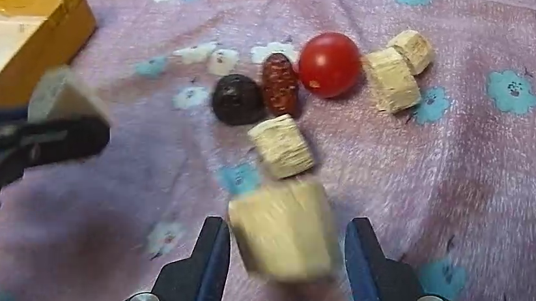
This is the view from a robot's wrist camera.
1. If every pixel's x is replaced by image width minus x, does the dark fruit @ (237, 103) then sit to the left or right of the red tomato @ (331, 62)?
right
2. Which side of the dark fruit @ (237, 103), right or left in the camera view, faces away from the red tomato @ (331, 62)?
left
